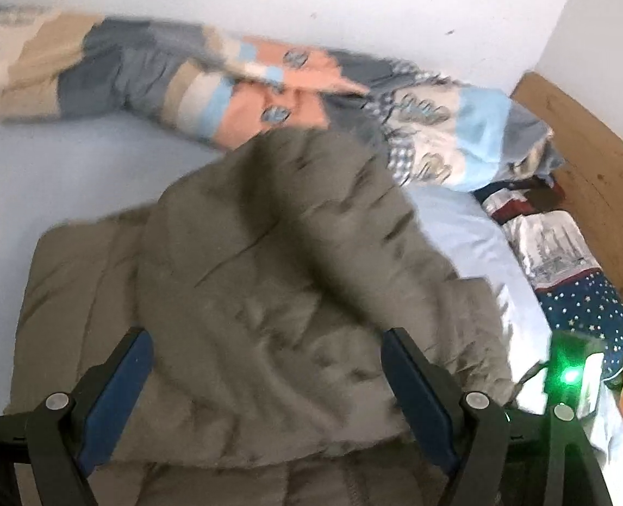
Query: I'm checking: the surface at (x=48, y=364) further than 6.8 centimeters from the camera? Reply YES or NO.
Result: YES
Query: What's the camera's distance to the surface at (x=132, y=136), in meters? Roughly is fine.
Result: 0.43 meters
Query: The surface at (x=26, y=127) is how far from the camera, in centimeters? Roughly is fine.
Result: 35 centimeters
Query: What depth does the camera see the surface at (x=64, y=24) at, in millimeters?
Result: 402 millimeters
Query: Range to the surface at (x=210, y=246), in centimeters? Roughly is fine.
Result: 21 centimeters
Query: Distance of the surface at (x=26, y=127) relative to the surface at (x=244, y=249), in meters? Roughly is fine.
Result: 0.46 meters
